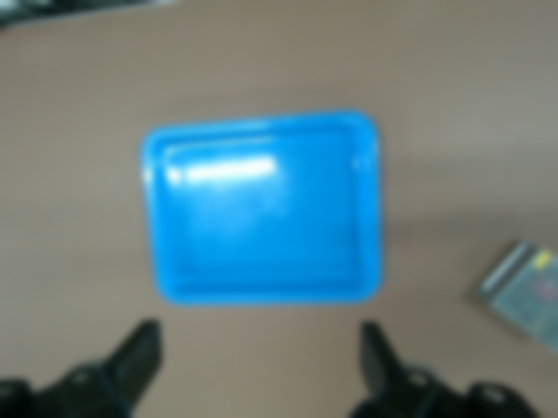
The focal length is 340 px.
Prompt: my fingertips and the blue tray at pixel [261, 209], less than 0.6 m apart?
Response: yes

